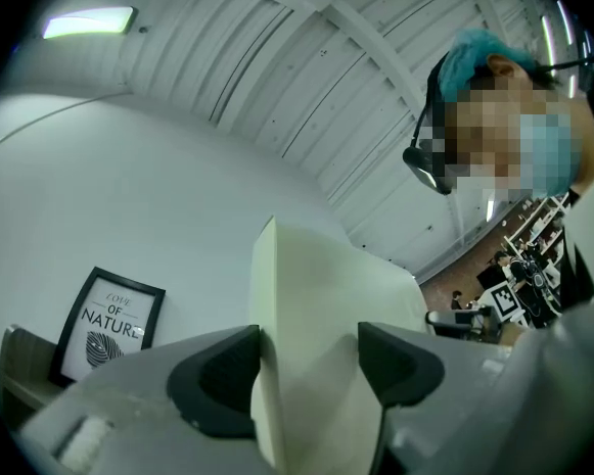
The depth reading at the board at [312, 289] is 4.4 inches.
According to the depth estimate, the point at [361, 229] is 92.0 inches from the camera.
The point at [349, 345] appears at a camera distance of 4.0 inches.
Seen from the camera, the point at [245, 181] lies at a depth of 28.0 inches.
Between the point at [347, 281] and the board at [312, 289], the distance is 1.5 inches.
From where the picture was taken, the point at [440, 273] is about 145.9 inches away.
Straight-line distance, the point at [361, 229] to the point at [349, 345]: 96.5 inches.
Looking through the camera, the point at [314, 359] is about 3.5 inches away.
